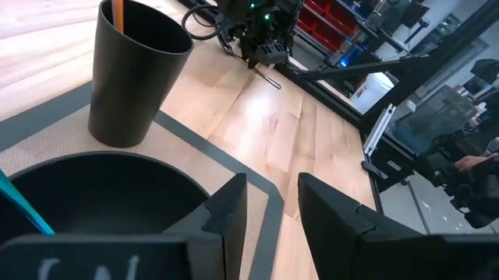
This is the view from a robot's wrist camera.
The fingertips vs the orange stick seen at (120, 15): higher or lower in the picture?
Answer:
lower
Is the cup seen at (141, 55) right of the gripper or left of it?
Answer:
left
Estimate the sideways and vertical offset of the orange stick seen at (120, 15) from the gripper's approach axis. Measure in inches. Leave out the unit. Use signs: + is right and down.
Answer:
[-4.8, -3.3]
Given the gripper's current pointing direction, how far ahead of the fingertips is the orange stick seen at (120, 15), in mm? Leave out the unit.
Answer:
139
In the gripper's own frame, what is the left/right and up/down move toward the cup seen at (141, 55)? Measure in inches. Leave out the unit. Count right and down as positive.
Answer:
[-3.7, -2.1]
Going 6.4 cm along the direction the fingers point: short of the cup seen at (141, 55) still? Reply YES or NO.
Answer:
YES
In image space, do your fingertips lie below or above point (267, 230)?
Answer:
above
